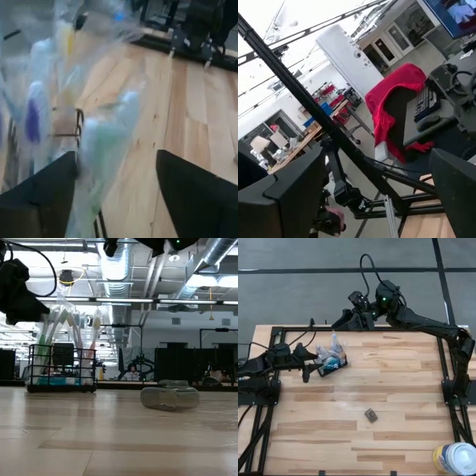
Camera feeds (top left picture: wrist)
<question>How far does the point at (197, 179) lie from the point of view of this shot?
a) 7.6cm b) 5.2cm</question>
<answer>a</answer>
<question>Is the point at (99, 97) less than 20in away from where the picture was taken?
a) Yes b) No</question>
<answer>a</answer>
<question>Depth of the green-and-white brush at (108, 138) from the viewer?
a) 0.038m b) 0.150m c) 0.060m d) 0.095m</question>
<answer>d</answer>
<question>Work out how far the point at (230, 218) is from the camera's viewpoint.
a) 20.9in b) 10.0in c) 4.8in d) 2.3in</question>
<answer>d</answer>
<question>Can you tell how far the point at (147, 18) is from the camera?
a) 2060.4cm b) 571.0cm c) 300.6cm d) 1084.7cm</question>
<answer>c</answer>
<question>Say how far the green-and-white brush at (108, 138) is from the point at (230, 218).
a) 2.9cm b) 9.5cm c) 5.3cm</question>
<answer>c</answer>
